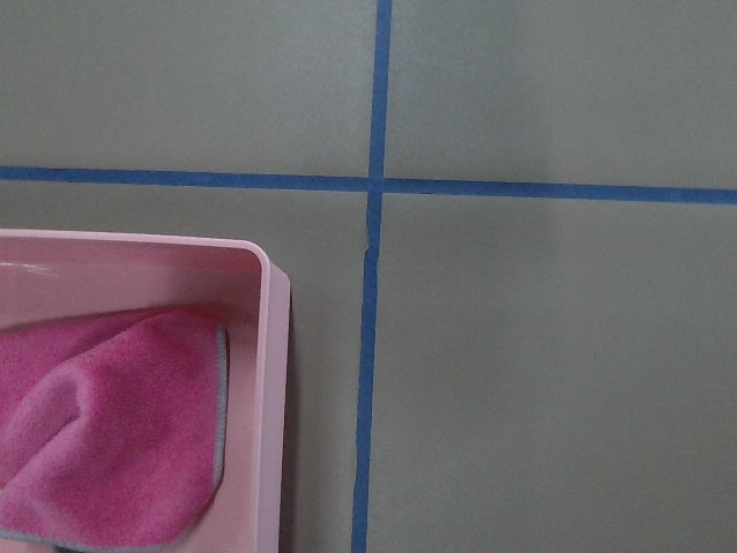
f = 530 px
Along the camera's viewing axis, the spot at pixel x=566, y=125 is 0.37 m out.
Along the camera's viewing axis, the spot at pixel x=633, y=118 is 0.37 m out.
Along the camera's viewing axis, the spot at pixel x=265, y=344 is 0.27 m out.
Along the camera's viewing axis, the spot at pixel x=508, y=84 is 0.37 m out.
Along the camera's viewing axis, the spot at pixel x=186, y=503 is 0.35 m out.
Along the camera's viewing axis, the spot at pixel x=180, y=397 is 0.35 m out.
